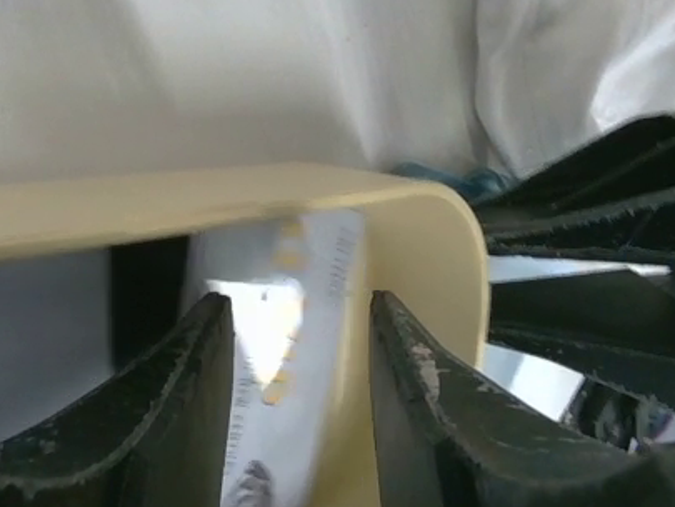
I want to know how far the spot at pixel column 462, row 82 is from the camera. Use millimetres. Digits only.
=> 232
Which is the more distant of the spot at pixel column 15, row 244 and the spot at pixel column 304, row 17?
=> spot at pixel column 304, row 17
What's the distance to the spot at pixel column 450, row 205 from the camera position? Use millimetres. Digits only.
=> 162
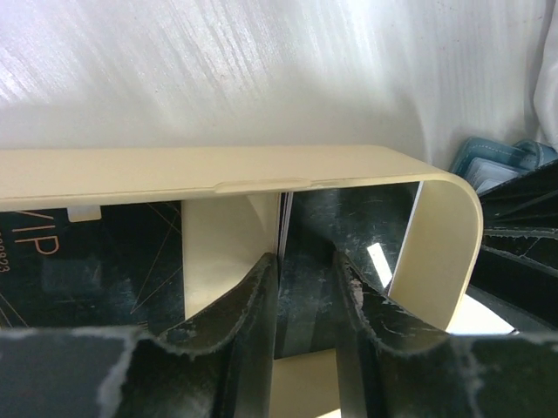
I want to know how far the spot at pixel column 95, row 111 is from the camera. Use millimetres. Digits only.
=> 110
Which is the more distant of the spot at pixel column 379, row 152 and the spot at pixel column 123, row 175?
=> spot at pixel column 379, row 152
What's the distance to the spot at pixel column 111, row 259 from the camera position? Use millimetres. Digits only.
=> 120
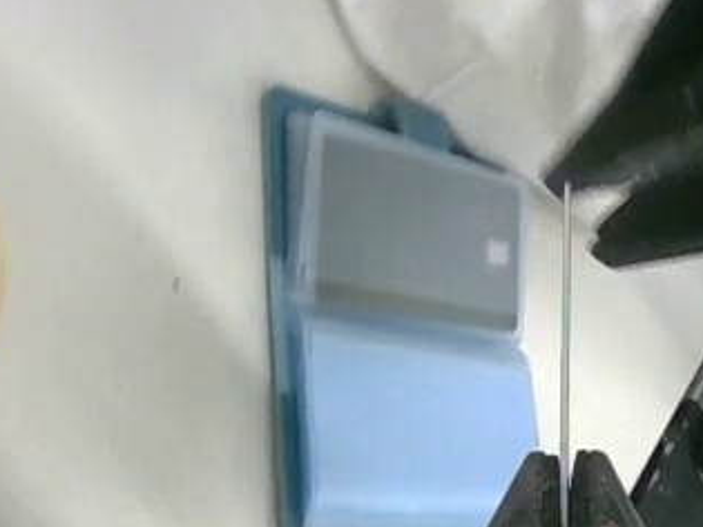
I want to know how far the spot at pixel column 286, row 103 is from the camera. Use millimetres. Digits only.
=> 323
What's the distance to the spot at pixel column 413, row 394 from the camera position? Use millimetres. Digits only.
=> 305
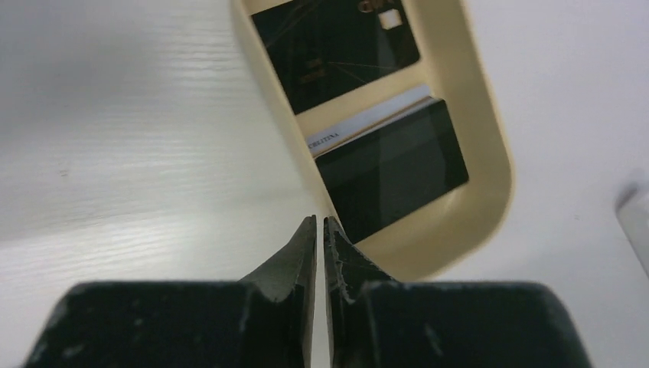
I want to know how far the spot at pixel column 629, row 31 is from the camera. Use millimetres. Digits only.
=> 239
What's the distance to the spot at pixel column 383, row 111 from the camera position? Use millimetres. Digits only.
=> 194
